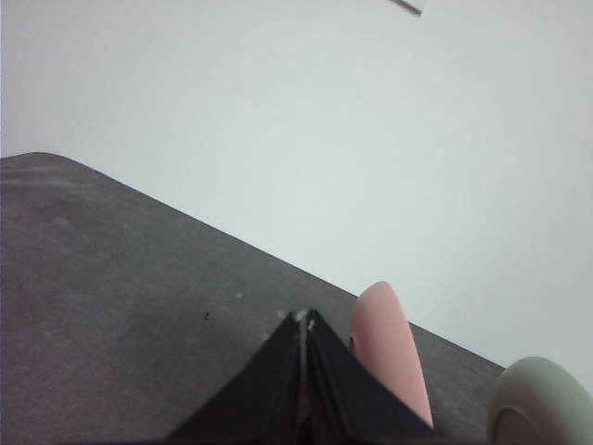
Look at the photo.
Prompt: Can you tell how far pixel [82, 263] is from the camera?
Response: It's about 470 mm away.

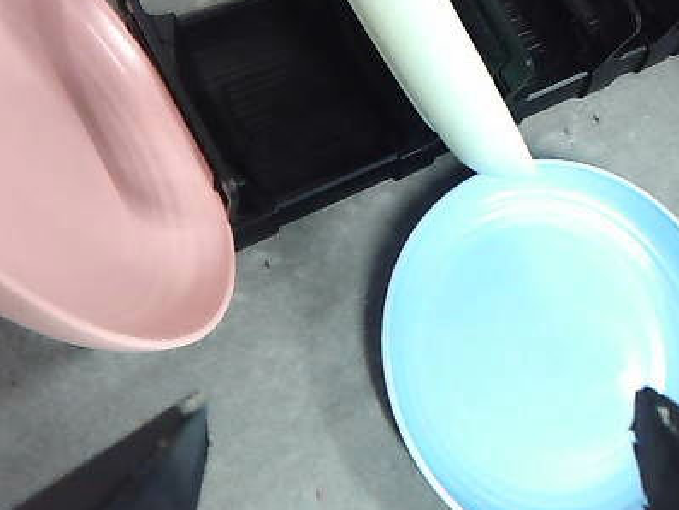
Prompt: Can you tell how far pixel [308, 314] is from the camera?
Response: It's about 388 mm away.

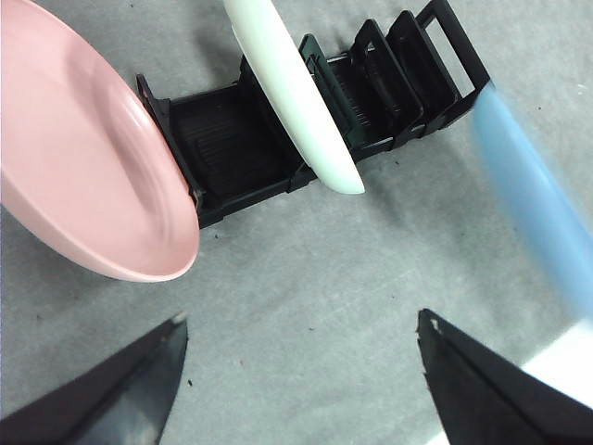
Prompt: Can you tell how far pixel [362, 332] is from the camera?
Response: It's about 399 mm away.

